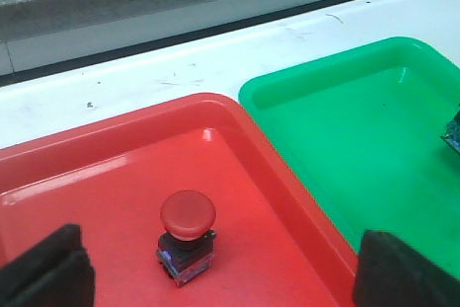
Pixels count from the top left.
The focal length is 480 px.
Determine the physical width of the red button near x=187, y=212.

0.036 m

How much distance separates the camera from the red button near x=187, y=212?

0.332 m

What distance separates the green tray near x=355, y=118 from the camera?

0.525 m

